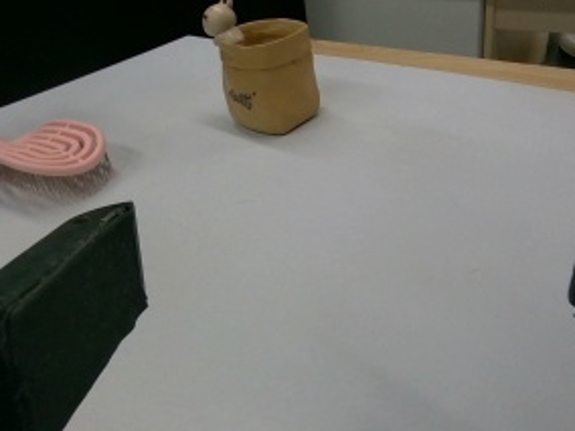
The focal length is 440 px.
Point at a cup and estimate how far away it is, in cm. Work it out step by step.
Position in the image: (272, 77)
Opposite edges: (223, 85), (313, 70)
Span in the image = √((313 − 223)² + (85 − 70)²) = 91 px
Actual span ≈ 7.6 cm
Distance from the camera = focal length × actual span ÷ span in the image = 440 × 7.6 ÷ 91 = 36.7 cm
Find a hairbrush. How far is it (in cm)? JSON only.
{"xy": [39, 150], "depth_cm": 35.5}
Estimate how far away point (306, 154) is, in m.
0.337
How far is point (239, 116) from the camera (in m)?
0.374
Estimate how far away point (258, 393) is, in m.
0.181
